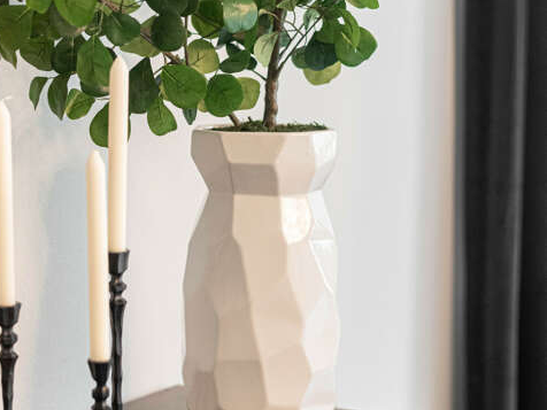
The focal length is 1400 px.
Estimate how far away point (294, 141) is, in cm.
176.1
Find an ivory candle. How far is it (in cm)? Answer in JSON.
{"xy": [97, 260], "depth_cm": 144.2}
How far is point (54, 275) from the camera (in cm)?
197.6
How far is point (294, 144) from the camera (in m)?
1.760
